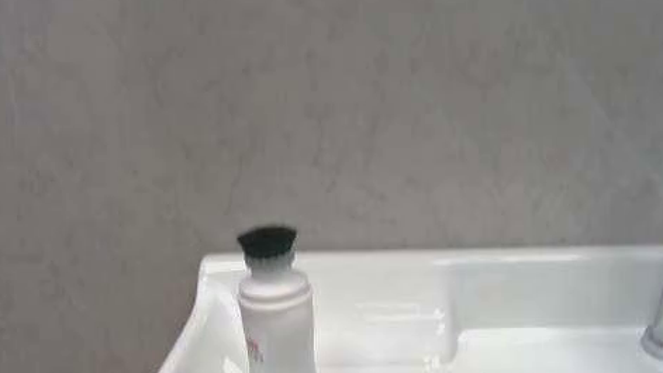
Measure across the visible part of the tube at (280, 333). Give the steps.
True span ≈ 3.6 cm
Edges: (245, 336), (314, 331)
Span in the image = √((314 − 245)² + (336 − 331)²) = 69 px
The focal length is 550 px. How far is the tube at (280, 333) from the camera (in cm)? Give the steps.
Depth = focal length × true span / span in the image = 550 × 3.6 / 69 = 28.7 cm
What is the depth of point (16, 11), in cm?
42.1
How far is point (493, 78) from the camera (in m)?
0.431
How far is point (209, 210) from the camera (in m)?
0.477
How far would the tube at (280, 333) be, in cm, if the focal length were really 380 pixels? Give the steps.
Depth = focal length × true span / span in the image = 380 × 3.6 / 69 = 19.8 cm
